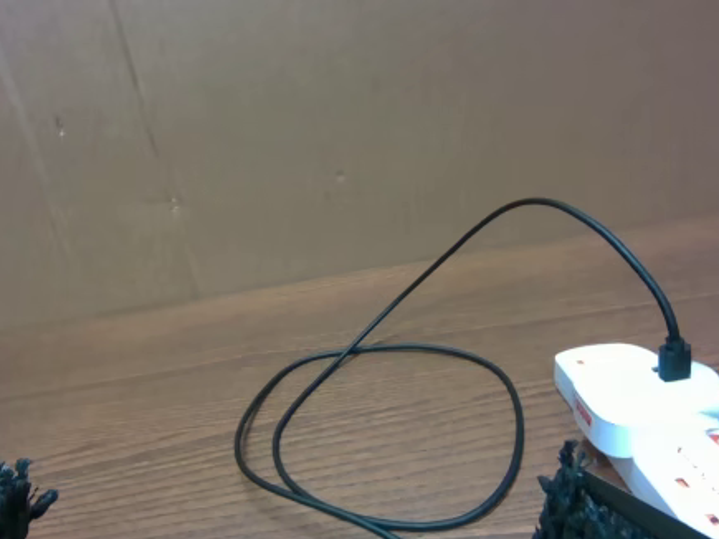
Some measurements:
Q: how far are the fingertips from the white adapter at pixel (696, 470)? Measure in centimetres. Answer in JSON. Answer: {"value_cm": 27.5}
